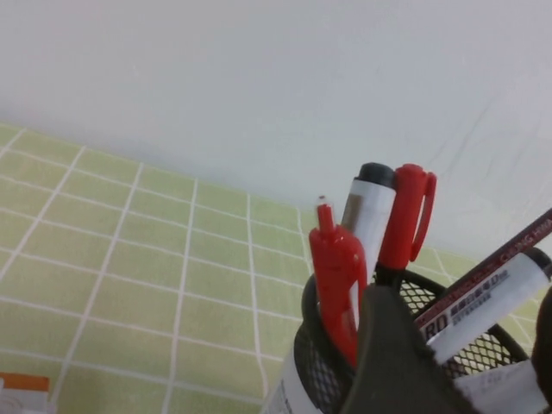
Ranking the spot at pixel 69,228 and the spot at pixel 235,155 by distance from the camera, which comes out farther? the spot at pixel 235,155
For the spot at pixel 147,72 and the spot at pixel 172,375, which is farther from the camera? the spot at pixel 147,72
How far away from the viewer does the spot at pixel 482,222 sit? No need to be exact. Say it as you would aloud. twenty inches
I want to know how far the spot at pixel 268,211 is from the camera. No need to be exact. Say it as you would aloud. nineteen inches
Camera-to-spot at pixel 80,97 range? No need to be exact. Say it as you would aloud. seventeen inches
How far apart, point to point, are the spot at pixel 172,375 and the spot at pixel 482,222? No need to be exact. Say it as you would aloud. fourteen inches
The spot at pixel 147,72 and the spot at pixel 235,155: distance? No need to be exact. Say it as you would aloud. four inches
